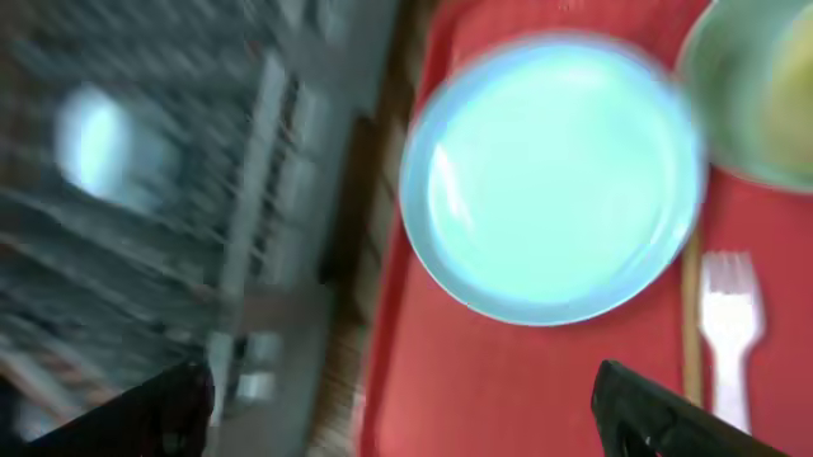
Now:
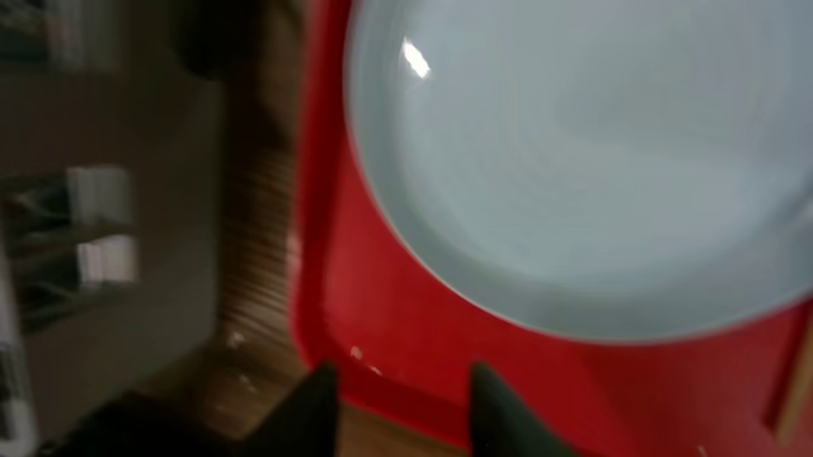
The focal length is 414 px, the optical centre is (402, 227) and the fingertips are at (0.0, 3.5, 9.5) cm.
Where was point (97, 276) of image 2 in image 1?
[249, 394]
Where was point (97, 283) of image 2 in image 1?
[249, 398]
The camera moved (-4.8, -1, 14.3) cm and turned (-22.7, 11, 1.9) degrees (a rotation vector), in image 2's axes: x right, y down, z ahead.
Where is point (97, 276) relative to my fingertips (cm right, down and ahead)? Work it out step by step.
Match in image 1: (249, 394)
Lens distortion: small
With the camera's turn undone = (249, 394) rotated by (22.7, -11, -1.9) degrees = (170, 234)
Shift in x = 170 - 97 = 73 px
Pixels from centre = 170 - 402 = -232 px
Depth = (focal length * move right - pixels from centre * move ahead) / shift = (414 * (-4.8) - (-232) * 14.3) / 73 = (-1987.2 - (-3317.6)) / 73 = 1330.4 / 73 = 18.2 cm
Right of the camera ~ -13.6 cm
Down from the camera ~ 2.2 cm
From the fingertips = (right, down, depth) - fingertips = (-13.6, 2.2, 18.2) - (0.0, 3.5, 9.5) = (-13.6, -1.3, 8.7) cm
Between the fingers? no
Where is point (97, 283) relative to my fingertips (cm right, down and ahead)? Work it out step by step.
Match in image 1: (249, 398)
Lens distortion: small
With the camera's turn undone = (249, 398) rotated by (22.7, -11, -1.9) degrees = (171, 238)
Shift in x = 171 - 97 = 74 px
Pixels from centre = 171 - 402 = -231 px
Depth = (focal length * move right - pixels from centre * move ahead) / shift = (414 * (-4.8) - (-231) * 14.3) / 74 = (-1987.2 - (-3303.3)) / 74 = 1316.1 / 74 = 17.8 cm
Right of the camera ~ -13.3 cm
Down from the camera ~ 2.5 cm
From the fingertips = (right, down, depth) - fingertips = (-13.3, 2.5, 17.8) - (0.0, 3.5, 9.5) = (-13.3, -1.0, 8.3) cm
Between the fingers? no
